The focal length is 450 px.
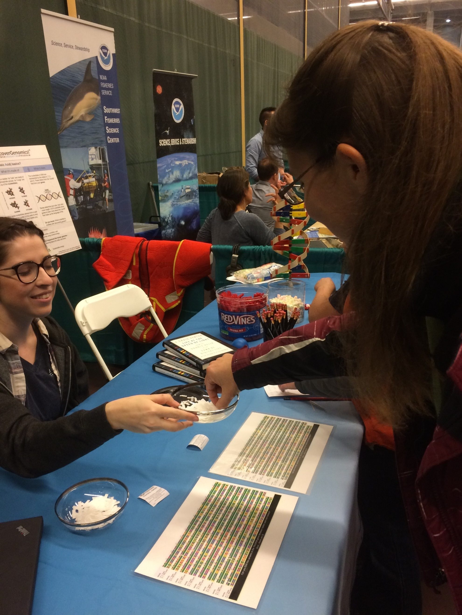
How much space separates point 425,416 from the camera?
901mm

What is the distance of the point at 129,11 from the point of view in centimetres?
453

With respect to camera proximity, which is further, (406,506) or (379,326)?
(406,506)

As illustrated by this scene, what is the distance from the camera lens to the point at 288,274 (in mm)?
2277

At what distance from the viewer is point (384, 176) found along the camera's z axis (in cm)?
63

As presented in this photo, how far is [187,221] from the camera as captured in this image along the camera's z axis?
14.8ft

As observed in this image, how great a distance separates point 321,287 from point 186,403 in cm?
80

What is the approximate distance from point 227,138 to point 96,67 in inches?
148

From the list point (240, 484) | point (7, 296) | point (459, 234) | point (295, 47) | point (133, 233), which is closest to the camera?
point (459, 234)

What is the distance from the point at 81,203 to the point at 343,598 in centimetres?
309

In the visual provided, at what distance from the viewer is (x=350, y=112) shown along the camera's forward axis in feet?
2.12

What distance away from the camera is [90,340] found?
5.85 ft

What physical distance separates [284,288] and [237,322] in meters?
0.45

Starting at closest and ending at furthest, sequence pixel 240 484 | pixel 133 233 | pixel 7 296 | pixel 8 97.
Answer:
1. pixel 240 484
2. pixel 7 296
3. pixel 8 97
4. pixel 133 233

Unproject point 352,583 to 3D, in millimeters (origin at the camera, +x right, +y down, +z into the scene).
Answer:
(332, 754, 1238)

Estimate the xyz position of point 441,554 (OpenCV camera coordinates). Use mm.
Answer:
(341, 402, 737)

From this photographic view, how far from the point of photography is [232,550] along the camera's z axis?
79cm

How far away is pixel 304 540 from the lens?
0.81 meters

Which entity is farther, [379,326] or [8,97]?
[8,97]

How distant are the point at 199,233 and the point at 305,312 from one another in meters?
1.99

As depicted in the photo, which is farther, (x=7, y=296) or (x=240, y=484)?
(x=7, y=296)

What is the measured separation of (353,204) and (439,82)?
0.20 metres

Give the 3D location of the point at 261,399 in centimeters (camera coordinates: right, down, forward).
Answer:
(9, 26, 130)
